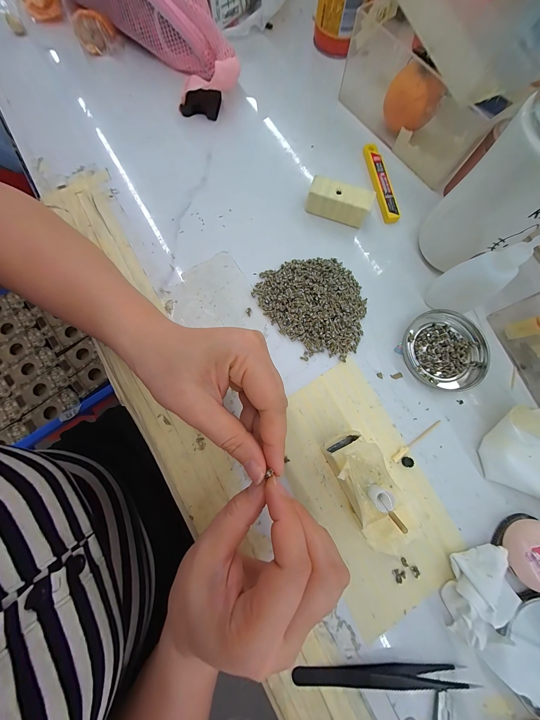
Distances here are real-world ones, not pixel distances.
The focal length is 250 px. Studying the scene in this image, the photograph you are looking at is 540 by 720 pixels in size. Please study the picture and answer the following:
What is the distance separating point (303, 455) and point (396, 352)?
0.440 feet

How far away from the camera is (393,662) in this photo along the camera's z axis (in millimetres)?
188

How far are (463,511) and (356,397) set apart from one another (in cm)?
13.1

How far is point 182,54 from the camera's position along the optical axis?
298mm

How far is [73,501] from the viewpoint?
20.5cm

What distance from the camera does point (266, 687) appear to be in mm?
185

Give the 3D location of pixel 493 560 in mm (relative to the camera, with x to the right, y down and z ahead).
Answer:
(174, 156, 192)

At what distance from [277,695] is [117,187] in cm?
48.0

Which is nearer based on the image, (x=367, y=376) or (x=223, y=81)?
(x=367, y=376)

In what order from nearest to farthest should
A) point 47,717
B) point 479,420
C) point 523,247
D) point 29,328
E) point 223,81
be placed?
point 47,717 < point 523,247 < point 479,420 < point 223,81 < point 29,328

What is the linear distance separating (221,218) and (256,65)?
0.278 meters

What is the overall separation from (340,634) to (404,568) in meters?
0.071

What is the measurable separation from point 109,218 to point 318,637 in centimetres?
42.6

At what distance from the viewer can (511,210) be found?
18.5 centimetres

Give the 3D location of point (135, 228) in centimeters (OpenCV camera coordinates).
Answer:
(-14.2, -14.0, 26.1)

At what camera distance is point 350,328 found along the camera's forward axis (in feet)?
0.792

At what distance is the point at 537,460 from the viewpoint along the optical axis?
7.98 inches

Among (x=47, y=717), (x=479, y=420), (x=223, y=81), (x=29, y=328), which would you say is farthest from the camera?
(x=29, y=328)

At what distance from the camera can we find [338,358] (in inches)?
9.38

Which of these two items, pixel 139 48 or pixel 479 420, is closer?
pixel 479 420

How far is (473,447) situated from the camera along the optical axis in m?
0.227

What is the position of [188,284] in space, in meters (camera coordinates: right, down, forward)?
(-0.083, -0.077, 0.252)

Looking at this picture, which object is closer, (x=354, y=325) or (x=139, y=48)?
(x=354, y=325)
